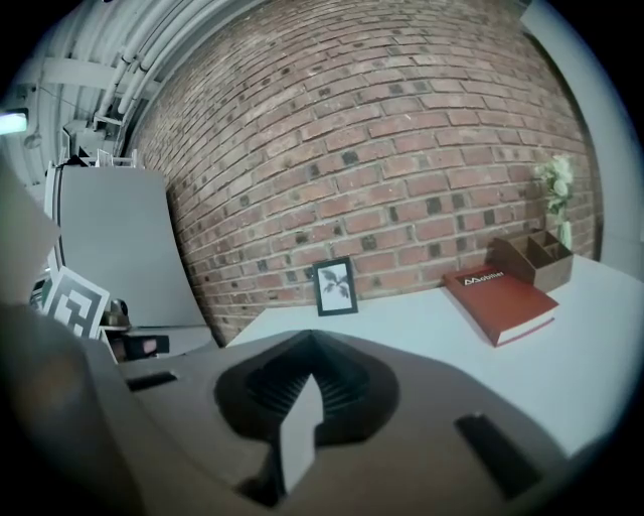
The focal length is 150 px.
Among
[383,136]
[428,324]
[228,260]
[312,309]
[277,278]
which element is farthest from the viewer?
[228,260]

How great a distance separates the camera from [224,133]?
426 millimetres

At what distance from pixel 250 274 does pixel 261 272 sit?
5.5 centimetres

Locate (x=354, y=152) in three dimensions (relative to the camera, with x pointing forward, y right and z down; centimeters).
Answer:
(34.3, 10.1, -27.4)

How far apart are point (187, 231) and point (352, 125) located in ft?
2.63

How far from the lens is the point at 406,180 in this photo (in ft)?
1.07

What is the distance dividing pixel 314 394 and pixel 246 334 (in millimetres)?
299

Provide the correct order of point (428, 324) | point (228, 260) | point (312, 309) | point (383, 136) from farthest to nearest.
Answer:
1. point (228, 260)
2. point (312, 309)
3. point (383, 136)
4. point (428, 324)

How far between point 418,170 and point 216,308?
95.9cm

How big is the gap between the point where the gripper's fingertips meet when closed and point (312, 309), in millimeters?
371

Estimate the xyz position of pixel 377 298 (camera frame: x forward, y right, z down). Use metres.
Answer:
(0.417, 0.181, 0.120)

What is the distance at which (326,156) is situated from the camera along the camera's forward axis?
1.205 ft

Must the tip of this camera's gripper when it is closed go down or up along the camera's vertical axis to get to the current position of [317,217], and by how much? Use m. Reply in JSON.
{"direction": "up", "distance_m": 0.167}

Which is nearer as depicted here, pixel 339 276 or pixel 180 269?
pixel 339 276

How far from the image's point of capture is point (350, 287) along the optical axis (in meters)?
0.39

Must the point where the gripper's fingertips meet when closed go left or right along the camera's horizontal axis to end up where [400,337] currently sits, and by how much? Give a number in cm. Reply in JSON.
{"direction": "right", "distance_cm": 17.3}

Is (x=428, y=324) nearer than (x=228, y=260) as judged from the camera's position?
Yes

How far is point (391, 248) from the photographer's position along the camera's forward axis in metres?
0.38

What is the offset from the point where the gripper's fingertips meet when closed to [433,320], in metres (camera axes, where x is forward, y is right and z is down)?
(0.151, 0.252, 0.079)

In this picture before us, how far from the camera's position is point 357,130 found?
32.4 cm

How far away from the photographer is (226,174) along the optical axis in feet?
1.52

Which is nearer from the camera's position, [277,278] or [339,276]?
[339,276]

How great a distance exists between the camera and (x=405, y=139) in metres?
0.30

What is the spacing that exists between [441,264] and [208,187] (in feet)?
2.76

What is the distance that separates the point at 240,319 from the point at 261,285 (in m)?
0.25

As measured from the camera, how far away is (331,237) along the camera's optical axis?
418mm

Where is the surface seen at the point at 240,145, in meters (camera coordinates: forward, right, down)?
(0.422, -0.258, -0.387)
